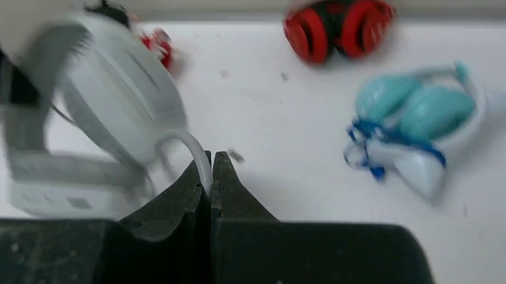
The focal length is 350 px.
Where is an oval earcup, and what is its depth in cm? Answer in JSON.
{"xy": [309, 29], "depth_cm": 53.6}
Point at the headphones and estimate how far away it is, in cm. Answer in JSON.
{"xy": [347, 20], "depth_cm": 52.0}
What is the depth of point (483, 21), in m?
0.551
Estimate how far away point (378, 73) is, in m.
0.540
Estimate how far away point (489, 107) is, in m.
0.403
